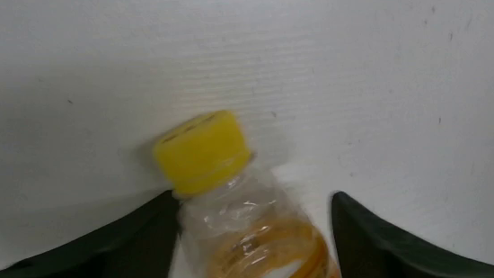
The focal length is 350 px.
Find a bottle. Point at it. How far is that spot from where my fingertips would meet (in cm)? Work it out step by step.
Where the fingertips would meet: at (253, 197), depth ~ 14.9 cm
Bottle: at (258, 256), depth ~ 11.9 cm
Forward = object depth - fingertip depth = 11.9 - 14.9 = -3.0 cm
Right of the fingertips ~ 0.3 cm
Down from the fingertips ~ 1.7 cm
Total distance = sqrt(forward**2 + right**2 + down**2) = sqrt((-3.0)**2 + 0.3**2 + 1.7**2) = 3.5 cm
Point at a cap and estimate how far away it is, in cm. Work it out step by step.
Location: (204, 151)
Edge pixels: (164, 172), (242, 134)
Apparent size = sqrt((242 - 164)**2 + (172 - 134)**2) = 87 px
Physical size ~ 3.1 cm
Distance from the camera = focal length * physical size / apparent size = 350 * 3.1 / 87 = 12.5 cm
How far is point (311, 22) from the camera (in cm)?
14.6
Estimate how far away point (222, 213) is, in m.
0.124
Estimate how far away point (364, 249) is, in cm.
9.6
